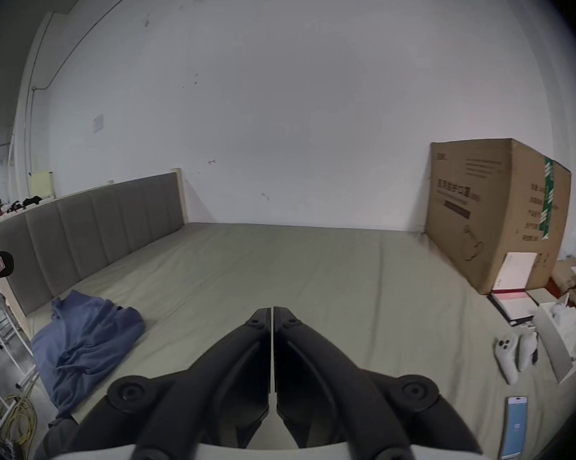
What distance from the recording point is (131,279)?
1.880 ft

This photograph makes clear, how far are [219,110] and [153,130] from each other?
1.868 feet

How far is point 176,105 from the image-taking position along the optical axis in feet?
3.356

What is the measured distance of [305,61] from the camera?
0.821m

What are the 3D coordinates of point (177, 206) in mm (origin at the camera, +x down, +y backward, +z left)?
(-149, -1145, 702)

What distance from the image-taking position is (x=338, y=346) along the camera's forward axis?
1.202 ft

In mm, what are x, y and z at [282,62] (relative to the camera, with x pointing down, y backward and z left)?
(-904, -842, 8)

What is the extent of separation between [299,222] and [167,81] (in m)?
1.334

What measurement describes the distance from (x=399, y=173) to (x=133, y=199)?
137.7cm

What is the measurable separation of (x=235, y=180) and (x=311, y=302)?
866 mm

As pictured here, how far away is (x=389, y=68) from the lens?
74.3 centimetres

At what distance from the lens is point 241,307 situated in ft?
1.614

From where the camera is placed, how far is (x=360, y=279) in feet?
1.973

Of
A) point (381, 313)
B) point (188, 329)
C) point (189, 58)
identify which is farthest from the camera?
point (189, 58)

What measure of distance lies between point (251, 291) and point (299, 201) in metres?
0.653

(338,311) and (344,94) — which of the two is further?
(344,94)

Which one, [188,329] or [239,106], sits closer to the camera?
[188,329]

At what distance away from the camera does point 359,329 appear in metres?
0.408

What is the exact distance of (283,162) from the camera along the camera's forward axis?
1.040m

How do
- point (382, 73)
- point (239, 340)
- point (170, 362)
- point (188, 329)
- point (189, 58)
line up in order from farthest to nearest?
point (189, 58) > point (382, 73) > point (188, 329) > point (170, 362) > point (239, 340)

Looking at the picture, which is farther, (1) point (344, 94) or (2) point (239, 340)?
(1) point (344, 94)

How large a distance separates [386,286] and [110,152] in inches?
86.11

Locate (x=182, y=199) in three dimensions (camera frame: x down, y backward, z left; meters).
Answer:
(-0.203, -1.201, 0.696)
